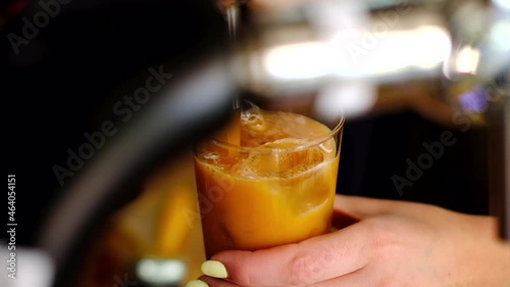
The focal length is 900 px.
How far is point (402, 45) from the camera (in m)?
0.549
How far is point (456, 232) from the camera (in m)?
0.538
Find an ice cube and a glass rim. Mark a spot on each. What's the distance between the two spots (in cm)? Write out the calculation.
Ice cube: at (279, 159), depth: about 48.0 cm
Glass rim: at (283, 148), depth: about 48.0 cm
Offset in the image plane: about 0.6 cm
Depth offset = 48.0 - 48.0 = 0.0 cm
Distance = sqrt(offset in the image plane^2 + depth offset^2) = sqrt(0.6^2 + 0.0^2) = 0.6 cm
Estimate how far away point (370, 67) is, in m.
0.547
